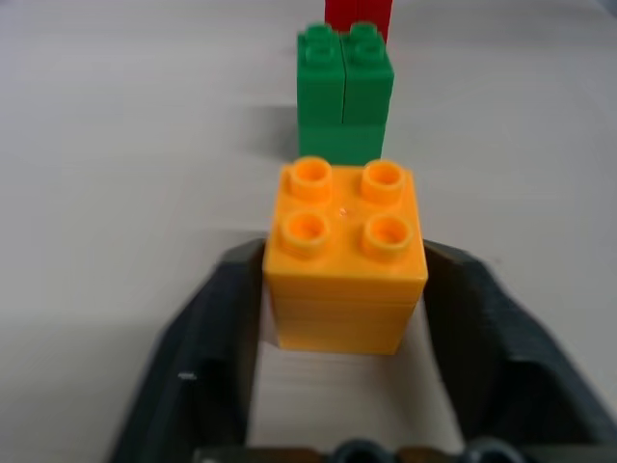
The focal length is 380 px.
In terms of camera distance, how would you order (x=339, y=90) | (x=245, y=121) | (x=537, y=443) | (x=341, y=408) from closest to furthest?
1. (x=537, y=443)
2. (x=341, y=408)
3. (x=339, y=90)
4. (x=245, y=121)

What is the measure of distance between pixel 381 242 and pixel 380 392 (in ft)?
0.13

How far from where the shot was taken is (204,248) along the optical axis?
11.8cm

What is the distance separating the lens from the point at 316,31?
0.426 feet

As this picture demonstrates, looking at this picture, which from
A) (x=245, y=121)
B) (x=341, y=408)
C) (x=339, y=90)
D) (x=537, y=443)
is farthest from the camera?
(x=245, y=121)

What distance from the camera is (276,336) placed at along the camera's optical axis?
9.9 centimetres

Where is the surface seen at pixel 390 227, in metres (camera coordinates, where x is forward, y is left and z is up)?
(0.081, -0.018, 0.001)

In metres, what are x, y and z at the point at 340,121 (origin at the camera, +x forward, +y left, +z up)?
(0.129, -0.011, 0.038)

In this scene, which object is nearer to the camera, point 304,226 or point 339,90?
point 304,226

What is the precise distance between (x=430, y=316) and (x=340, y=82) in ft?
0.25

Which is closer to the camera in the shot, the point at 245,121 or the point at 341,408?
the point at 341,408

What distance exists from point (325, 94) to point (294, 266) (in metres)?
0.07

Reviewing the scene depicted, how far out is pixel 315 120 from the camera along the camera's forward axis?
5.05 inches

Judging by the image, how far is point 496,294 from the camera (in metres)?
0.07

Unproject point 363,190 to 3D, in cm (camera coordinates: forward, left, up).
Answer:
(8.9, -1.3, 1.0)

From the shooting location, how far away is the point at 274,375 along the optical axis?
0.306 ft

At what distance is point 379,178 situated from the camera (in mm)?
94

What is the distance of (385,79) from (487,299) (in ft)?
0.25

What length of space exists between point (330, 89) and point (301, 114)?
13 mm

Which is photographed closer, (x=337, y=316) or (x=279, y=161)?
(x=337, y=316)

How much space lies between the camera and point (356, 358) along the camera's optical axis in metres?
0.10

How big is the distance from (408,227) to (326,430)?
4.9cm

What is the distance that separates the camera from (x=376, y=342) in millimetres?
94
